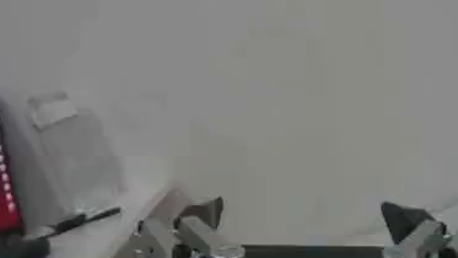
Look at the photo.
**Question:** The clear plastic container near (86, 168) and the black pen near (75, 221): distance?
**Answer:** 106 mm.

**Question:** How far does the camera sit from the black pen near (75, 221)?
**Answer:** 609 mm.

